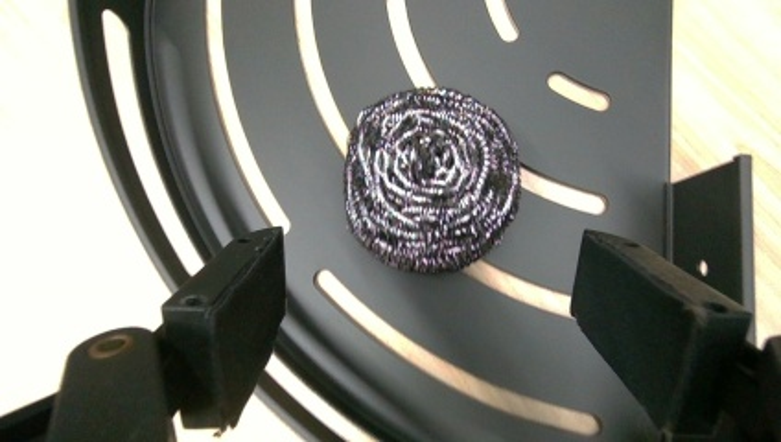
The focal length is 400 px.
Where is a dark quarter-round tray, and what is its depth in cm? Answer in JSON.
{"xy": [592, 37], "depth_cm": 15.7}
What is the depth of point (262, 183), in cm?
16.4
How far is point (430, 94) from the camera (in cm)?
12.5
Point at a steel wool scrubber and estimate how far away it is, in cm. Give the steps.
Location: (433, 179)
Edge pixels: (432, 89), (432, 271)
Size in pixels = 271 - 89 = 182 px
Actual size ≈ 5.7 cm
Depth = focal length * actual size / size in pixels = 400 * 5.7 / 182 = 12.5 cm
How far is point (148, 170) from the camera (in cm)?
17.1
